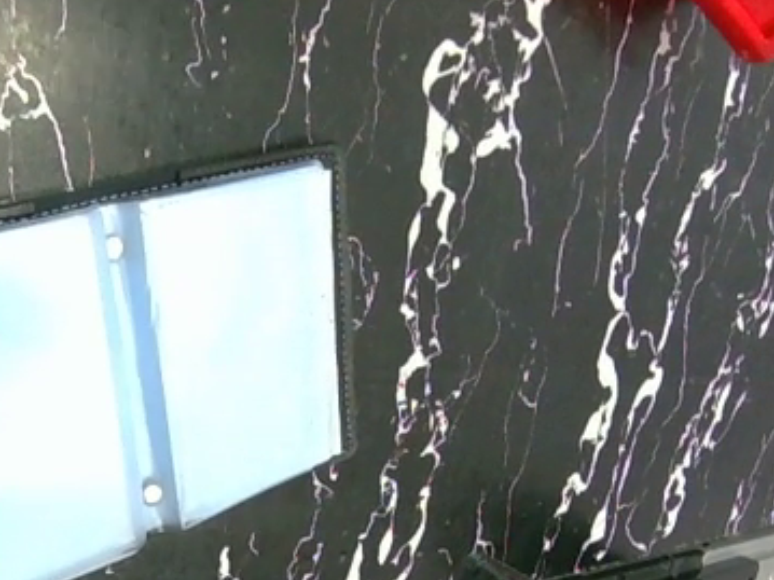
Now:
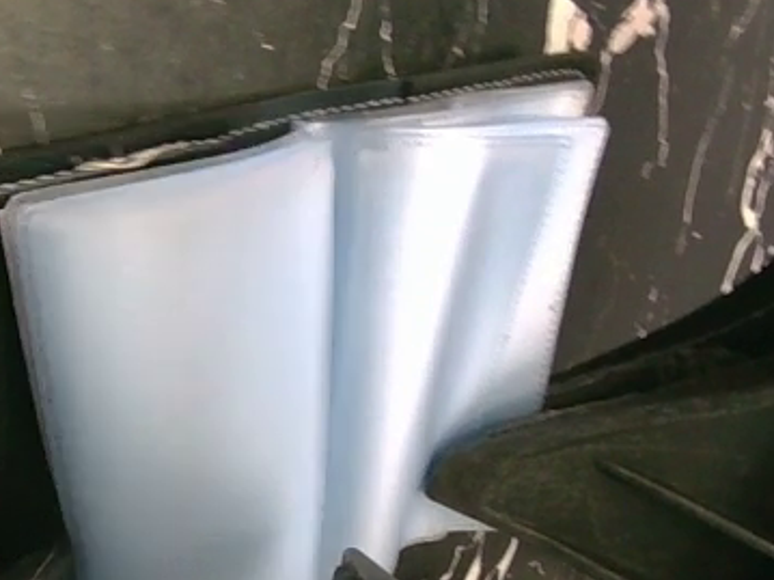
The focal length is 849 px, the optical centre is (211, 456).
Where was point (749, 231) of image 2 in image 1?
[618, 312]
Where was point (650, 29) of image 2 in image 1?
[507, 144]
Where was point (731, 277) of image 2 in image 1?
[606, 347]
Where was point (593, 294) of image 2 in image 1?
[479, 331]
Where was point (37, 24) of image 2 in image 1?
[94, 84]
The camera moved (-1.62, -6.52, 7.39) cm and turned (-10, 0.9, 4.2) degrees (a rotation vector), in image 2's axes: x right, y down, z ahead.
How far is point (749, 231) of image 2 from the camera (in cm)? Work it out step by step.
Same point in image 1: (618, 312)
Lens distortion: too large to triangulate
Depth by eye ≈ 29.2 cm
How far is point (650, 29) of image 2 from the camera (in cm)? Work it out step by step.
Same point in image 1: (507, 144)
Lens distortion: small
With the camera's turn undone = (507, 144) rotated by (10, -0.9, -4.2) degrees = (486, -58)
Shift in x = 486 - 650 = -164 px
Pixels from centre = 486 - 211 = 275 px
Depth = (focal length * move right - pixels from centre * move ahead) / shift = (849 * (-1.62) - 275 * 7.39) / (-164) = (-1375.38 - 2032.25) / (-164) = -3407.63 / (-164) = 20.8 cm
